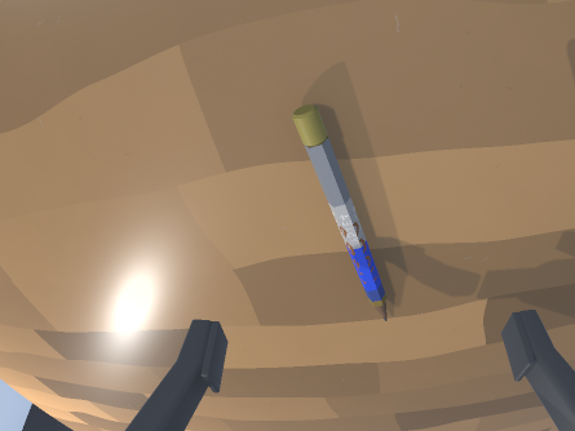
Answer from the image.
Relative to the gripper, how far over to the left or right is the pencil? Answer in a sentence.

It comes to 0.8 centimetres left.

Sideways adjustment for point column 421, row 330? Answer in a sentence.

It comes to 4.8 centimetres right.

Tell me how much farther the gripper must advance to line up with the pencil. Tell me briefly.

Approx. 6.0 centimetres.

